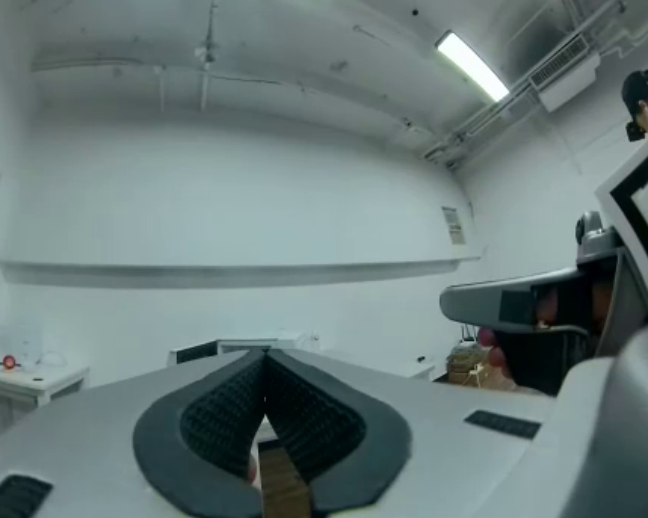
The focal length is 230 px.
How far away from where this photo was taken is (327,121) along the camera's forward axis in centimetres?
236.8

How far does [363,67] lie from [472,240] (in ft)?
9.437

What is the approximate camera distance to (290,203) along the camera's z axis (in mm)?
1930

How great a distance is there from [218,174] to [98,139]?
44.62 inches

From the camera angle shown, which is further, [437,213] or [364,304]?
[437,213]

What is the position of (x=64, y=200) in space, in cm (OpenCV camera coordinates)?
(-187.4, -40.3, 94.8)

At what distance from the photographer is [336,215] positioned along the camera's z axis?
2146 mm

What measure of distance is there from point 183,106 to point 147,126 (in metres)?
0.426

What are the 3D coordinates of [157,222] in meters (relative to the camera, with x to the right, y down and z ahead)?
(-1.175, -0.248, 1.327)

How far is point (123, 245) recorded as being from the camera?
1.167 m

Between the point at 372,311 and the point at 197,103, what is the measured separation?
8.790ft

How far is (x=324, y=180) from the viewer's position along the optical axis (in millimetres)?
2185

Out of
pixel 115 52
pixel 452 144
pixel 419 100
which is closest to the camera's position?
pixel 115 52

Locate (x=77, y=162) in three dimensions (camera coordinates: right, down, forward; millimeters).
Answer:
(-1900, -751, 1026)

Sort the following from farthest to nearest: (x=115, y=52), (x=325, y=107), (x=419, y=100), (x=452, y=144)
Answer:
(x=452, y=144) > (x=419, y=100) > (x=325, y=107) > (x=115, y=52)

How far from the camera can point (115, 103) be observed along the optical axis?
1242 millimetres

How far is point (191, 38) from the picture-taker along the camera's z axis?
114.8 cm

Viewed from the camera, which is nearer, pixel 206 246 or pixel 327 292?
pixel 206 246

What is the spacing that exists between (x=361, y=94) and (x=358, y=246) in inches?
65.39

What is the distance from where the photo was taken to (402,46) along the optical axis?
5.646ft

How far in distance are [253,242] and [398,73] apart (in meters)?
2.347

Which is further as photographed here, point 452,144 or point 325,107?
point 452,144

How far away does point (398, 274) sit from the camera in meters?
2.586
